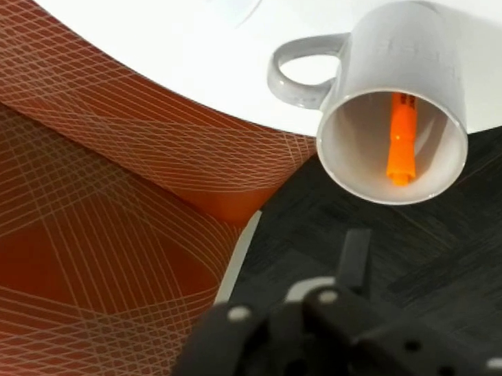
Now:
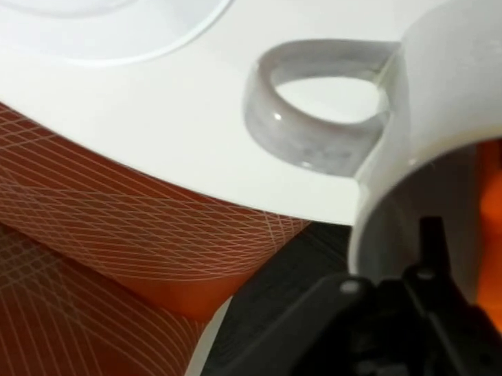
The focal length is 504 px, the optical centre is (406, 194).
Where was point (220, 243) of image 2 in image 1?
[251, 162]
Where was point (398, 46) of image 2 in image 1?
[349, 35]
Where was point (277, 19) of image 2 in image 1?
[284, 16]
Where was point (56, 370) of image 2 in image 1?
[135, 256]
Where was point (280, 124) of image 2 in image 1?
[283, 86]
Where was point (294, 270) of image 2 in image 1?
[314, 191]
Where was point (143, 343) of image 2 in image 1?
[196, 239]
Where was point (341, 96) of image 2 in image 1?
[324, 59]
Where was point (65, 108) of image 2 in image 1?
[161, 67]
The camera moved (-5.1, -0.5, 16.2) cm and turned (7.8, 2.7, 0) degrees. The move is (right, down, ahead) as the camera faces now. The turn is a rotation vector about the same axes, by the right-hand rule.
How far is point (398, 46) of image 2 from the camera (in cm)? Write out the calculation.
Match in image 1: (349, 35)
Lens distortion: small
Without the rotation = (349, 35) rotated by (-7.8, -2.7, 0) degrees = (327, 107)
Disparity in x = 327 − 398 = -71 px
Pixels from centre = 327 − 406 = -79 px
Depth = (focal length × move right − pixels from centre × move ahead) ÷ disparity = (504 × (-5.1) − (-79) × 16.2) ÷ (-71) = (-2570.4 − (-1279.8)) ÷ (-71) = -1290.6 ÷ (-71) = 18.2 cm
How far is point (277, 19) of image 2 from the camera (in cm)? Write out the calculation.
Match in image 1: (284, 16)
Lens distortion: small
Without the rotation = (284, 16) rotated by (-7.8, -2.7, 0) degrees = (264, 88)
Disparity in y = 88 − 19 = 69 px
Pixels from centre = 88 − 194 = -106 px
Depth = (focal length × move down − pixels from centre × move ahead) ÷ disparity = (504 × (-0.5) − (-106) × 16.2) ÷ 69 = (-252 − (-1717.2)) ÷ 69 = 1465.2 ÷ 69 = 21.2 cm
